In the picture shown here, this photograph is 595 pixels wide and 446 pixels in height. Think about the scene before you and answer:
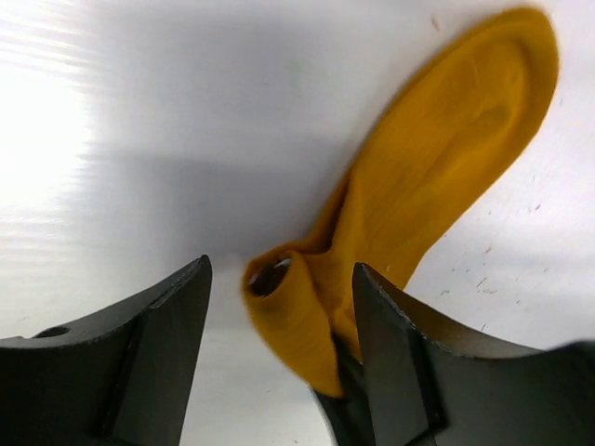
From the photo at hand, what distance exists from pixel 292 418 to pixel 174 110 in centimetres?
22.0

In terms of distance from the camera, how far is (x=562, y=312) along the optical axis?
0.308 m

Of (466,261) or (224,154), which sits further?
(466,261)

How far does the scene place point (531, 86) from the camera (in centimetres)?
17.8

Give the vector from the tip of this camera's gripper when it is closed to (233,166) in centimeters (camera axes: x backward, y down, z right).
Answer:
(-0.2, -4.2, -2.0)

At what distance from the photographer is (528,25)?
0.517ft

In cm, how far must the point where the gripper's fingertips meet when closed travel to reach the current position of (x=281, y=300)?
2.1

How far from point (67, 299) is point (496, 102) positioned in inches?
8.58

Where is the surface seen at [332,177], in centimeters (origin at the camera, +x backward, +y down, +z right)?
(-16.9, -2.2, 1.7)

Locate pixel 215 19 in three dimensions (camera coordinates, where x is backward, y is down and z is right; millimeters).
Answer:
(-123, -71, -28)

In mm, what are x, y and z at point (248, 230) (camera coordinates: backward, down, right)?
(-169, 3, -22)

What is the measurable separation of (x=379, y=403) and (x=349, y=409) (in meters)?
0.079

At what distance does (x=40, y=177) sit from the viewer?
0.424 feet

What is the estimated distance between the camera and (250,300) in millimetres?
170

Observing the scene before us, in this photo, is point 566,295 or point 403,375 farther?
point 566,295

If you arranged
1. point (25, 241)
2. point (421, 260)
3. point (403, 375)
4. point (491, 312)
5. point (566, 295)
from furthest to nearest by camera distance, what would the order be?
1. point (566, 295)
2. point (491, 312)
3. point (421, 260)
4. point (25, 241)
5. point (403, 375)

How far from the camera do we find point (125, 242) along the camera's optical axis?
15.2 cm

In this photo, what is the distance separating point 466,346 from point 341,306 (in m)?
0.125

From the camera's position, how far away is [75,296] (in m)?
0.156

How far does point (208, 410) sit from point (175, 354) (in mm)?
137

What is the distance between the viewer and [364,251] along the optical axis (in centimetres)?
19.4

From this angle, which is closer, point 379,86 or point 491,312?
point 379,86

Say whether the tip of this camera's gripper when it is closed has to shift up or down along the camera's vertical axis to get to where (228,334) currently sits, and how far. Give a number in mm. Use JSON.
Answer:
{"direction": "down", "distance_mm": 41}

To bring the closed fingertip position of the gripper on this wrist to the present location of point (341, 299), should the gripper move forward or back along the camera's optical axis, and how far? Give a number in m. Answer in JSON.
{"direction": "forward", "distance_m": 0.040}

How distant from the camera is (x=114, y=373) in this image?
0.073 m

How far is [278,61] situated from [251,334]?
14.0 centimetres

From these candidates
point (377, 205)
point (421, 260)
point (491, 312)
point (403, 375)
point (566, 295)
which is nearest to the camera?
point (403, 375)
